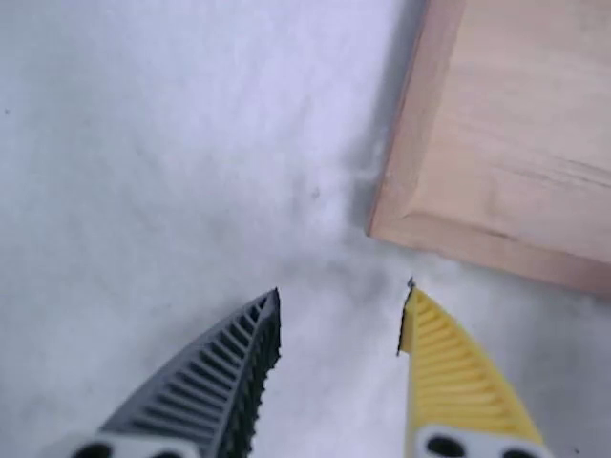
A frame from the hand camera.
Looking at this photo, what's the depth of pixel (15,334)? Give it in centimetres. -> About 13.6 centimetres.
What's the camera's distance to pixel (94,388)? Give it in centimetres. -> Around 13.7 centimetres.
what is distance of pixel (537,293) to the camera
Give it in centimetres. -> Close to 12.9 centimetres.
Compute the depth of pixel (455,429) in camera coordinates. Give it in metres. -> Looks like 0.076 metres.
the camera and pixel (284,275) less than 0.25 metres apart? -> yes
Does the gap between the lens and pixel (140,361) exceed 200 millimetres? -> no
